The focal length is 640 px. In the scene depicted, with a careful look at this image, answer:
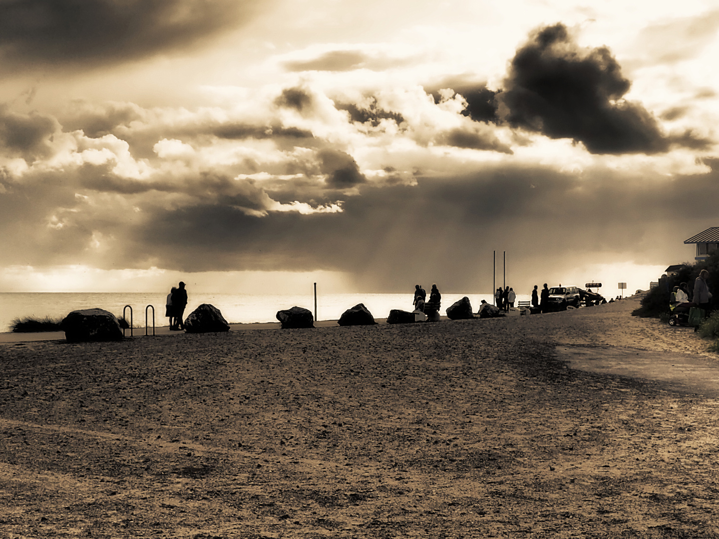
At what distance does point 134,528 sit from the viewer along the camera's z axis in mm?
4832

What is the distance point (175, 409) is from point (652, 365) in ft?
33.3

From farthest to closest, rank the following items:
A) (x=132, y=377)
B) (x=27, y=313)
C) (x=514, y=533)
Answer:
(x=27, y=313)
(x=132, y=377)
(x=514, y=533)

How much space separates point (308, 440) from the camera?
26.1 ft

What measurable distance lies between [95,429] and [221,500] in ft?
12.1

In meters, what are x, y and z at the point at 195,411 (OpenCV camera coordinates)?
(-2.45, 2.12, 9.59)

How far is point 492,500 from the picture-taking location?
18.4 ft

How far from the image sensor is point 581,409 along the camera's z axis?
9703mm

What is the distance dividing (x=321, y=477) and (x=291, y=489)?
502 millimetres

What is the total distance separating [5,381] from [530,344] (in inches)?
490

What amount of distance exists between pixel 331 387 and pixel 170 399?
283 centimetres

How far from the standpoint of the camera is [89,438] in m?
7.93

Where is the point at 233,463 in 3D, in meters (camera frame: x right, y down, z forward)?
(-1.34, 2.07, 6.83)

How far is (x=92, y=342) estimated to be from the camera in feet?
59.7

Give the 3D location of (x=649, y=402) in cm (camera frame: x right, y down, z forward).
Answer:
(460, 210, 1016)

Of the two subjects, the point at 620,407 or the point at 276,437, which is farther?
the point at 620,407

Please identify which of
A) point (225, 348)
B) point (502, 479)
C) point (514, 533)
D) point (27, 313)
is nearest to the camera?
point (514, 533)

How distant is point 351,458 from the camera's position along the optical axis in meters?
7.15

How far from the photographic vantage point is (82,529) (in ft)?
15.7

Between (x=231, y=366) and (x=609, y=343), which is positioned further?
(x=609, y=343)

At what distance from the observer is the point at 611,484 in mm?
6012

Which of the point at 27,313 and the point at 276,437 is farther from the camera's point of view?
the point at 27,313

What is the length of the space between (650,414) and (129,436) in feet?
23.5
